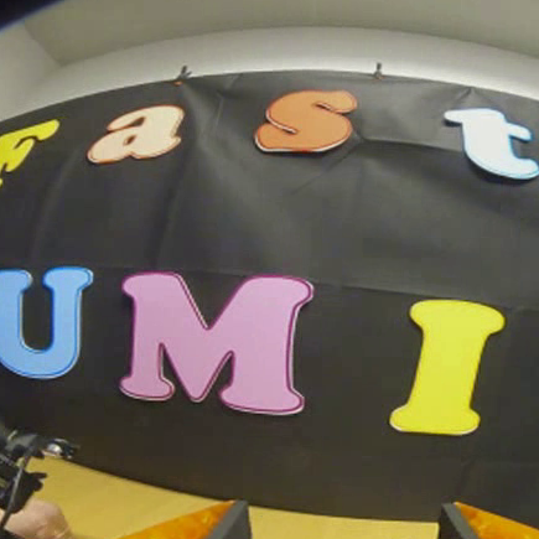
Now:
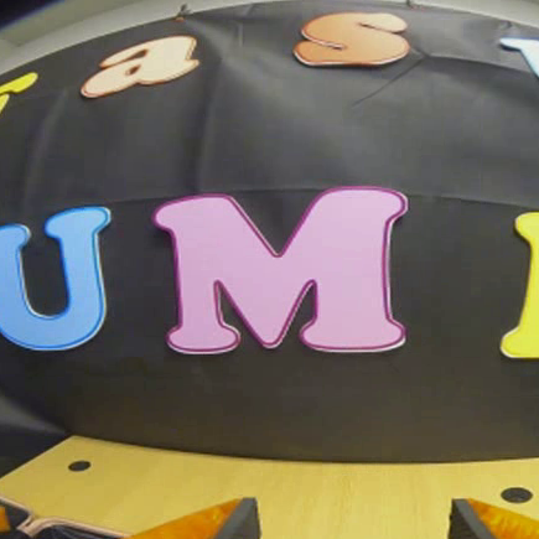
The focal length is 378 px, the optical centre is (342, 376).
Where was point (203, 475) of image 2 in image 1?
[139, 501]
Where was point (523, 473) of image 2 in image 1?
[410, 534]
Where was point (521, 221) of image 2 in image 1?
[416, 308]
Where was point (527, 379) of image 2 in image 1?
[419, 451]
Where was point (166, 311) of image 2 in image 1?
[122, 361]
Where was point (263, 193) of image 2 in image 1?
[203, 275]
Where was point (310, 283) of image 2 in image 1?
[229, 353]
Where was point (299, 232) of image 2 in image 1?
[225, 310]
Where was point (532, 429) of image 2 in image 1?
[423, 495]
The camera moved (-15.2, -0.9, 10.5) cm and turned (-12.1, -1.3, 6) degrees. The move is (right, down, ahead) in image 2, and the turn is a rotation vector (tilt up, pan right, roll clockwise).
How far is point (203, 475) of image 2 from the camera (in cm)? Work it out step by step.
Same point in image 1: (139, 501)
Lens distortion: too large to triangulate
Estimated depth ≈ 68.1 cm
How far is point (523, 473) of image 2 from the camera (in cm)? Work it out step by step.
Same point in image 1: (410, 534)
Lens distortion: too large to triangulate
Estimated depth ≈ 66.0 cm
